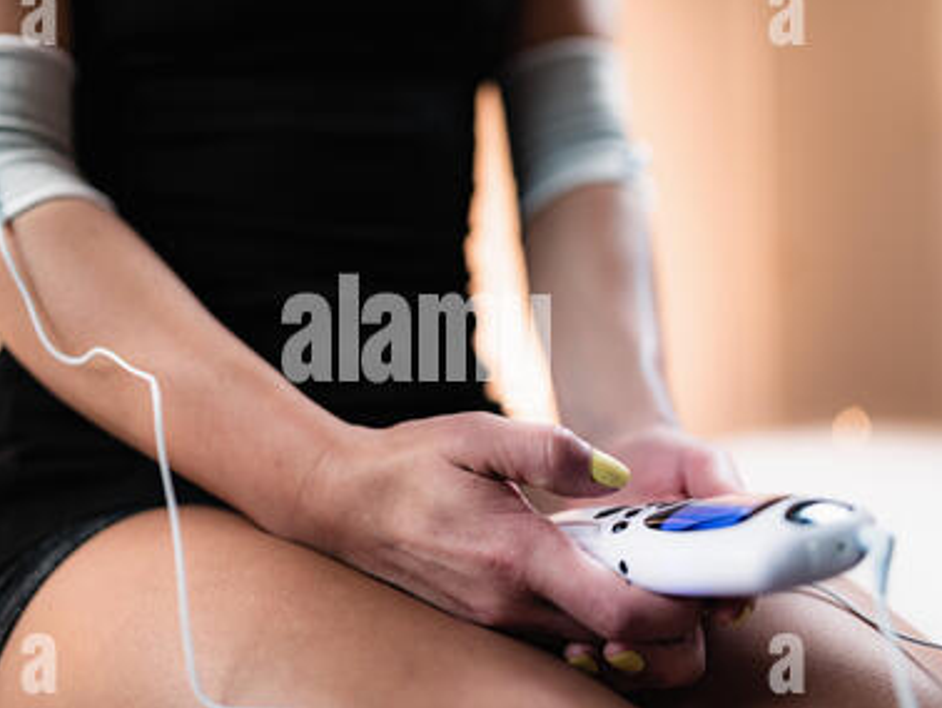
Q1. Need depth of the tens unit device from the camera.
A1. roughly 66.2 cm

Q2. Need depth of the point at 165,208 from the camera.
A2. roughly 90.0 cm

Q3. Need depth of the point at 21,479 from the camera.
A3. roughly 83.1 cm

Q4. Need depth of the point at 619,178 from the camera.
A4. roughly 106.5 cm

